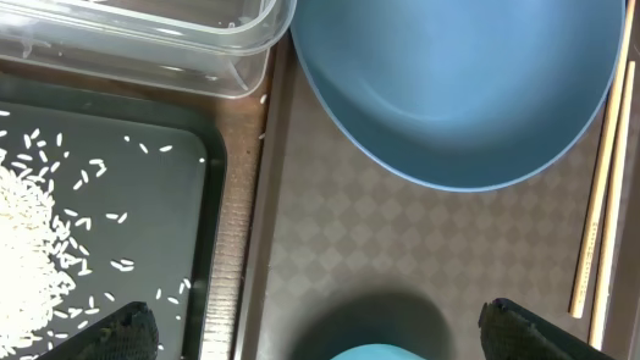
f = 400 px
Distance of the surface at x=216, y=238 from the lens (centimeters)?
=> around 23.3 centimeters
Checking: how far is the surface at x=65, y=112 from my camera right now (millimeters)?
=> around 208 millimeters
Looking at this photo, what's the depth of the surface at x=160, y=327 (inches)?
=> around 9.0 inches
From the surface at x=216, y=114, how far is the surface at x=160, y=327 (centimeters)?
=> around 12.8 centimeters
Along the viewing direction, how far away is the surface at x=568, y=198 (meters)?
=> around 0.297 meters
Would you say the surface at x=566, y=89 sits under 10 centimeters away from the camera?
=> nope
